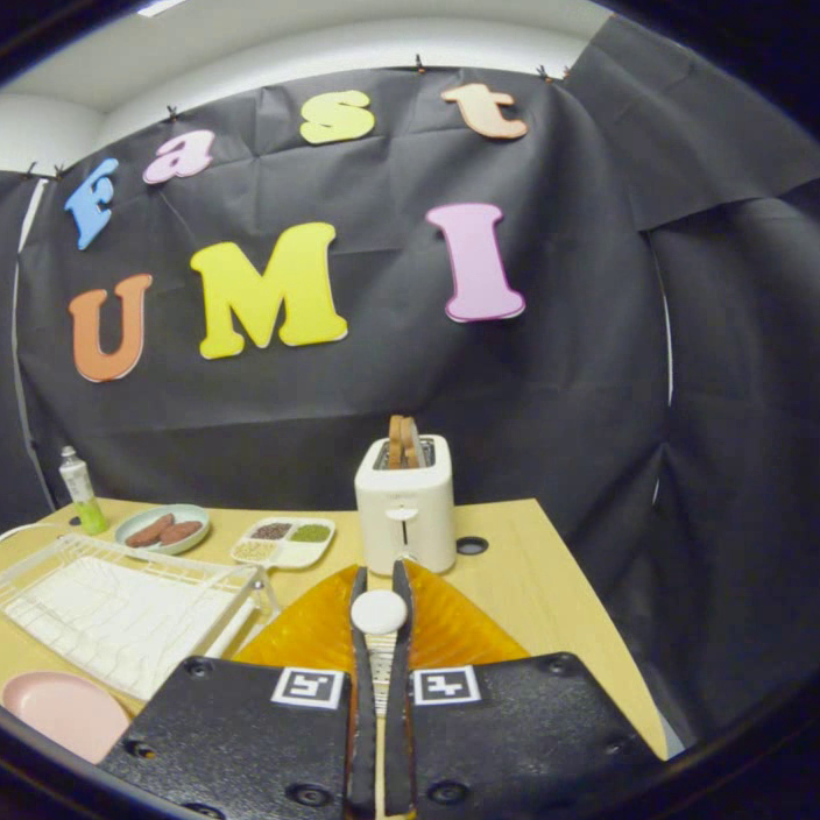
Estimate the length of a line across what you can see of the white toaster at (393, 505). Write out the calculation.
Actual span: about 11.4 cm
Opposite edges: (357, 507), (451, 503)
Apparent span = sqrt((451 - 357)^2 + (507 - 503)^2) = 94 px
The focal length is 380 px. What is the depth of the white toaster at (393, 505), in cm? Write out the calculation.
Distance = focal length * actual span / apparent span = 380 * 11.4 / 94 = 46.1 cm
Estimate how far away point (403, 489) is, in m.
0.430
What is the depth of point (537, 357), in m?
0.707
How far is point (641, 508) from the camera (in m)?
0.727
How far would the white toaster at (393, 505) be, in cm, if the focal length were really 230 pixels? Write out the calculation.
Distance = focal length * actual span / apparent span = 230 * 11.4 / 94 = 27.9 cm
